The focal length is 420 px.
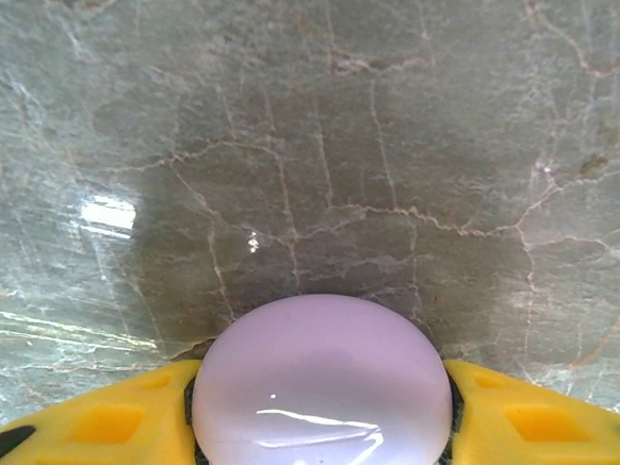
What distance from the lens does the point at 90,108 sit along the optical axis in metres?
0.063

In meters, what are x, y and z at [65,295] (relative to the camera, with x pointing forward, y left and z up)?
(0.082, 0.047, -0.012)

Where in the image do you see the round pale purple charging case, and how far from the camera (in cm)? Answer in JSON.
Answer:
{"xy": [323, 387], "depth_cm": 7.1}

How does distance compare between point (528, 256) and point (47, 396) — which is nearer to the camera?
point (528, 256)

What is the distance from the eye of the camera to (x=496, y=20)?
0.056 meters

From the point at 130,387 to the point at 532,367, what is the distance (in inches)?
3.31

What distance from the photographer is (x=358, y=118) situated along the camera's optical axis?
63 mm

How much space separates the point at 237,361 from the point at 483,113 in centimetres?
5.8

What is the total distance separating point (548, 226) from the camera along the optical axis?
7.3cm

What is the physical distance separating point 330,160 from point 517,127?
0.030 meters

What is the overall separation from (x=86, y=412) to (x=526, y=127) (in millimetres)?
85

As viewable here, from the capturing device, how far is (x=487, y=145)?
0.065 metres

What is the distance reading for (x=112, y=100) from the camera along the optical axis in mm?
63

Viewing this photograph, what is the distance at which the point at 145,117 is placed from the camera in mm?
64

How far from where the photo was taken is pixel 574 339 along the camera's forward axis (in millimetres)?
87

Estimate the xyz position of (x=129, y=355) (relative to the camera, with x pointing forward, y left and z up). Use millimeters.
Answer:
(91, 39, -27)

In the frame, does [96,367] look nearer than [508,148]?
No

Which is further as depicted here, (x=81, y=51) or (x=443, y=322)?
(x=443, y=322)
